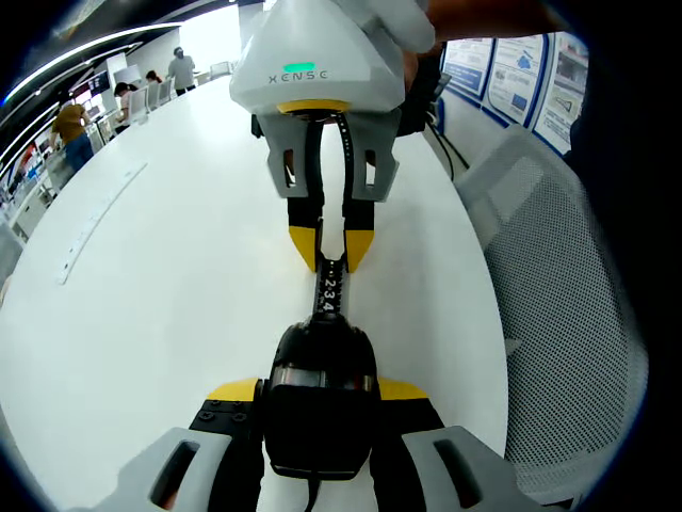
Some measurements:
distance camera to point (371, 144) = 11.8 centimetres
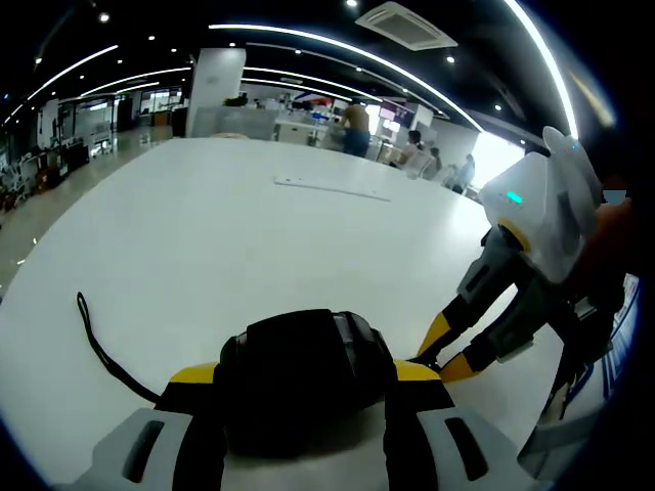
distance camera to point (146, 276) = 16.8 centimetres
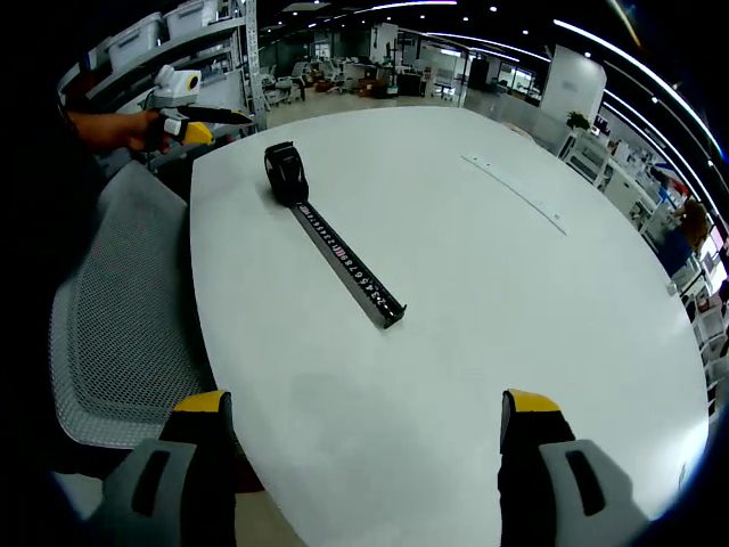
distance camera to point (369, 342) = 22.6 centimetres
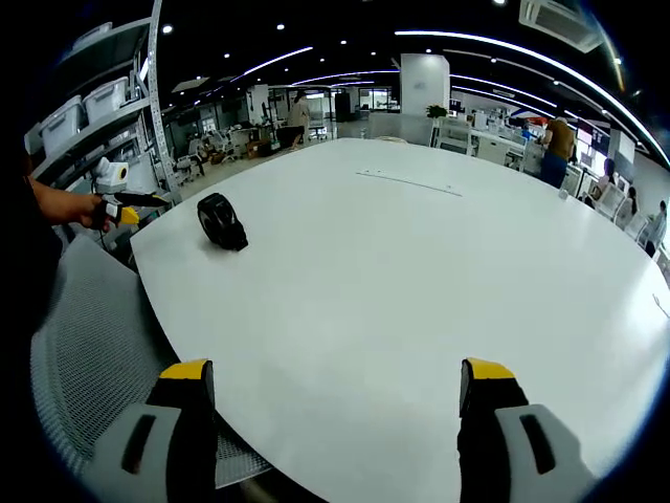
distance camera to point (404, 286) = 25.9 centimetres
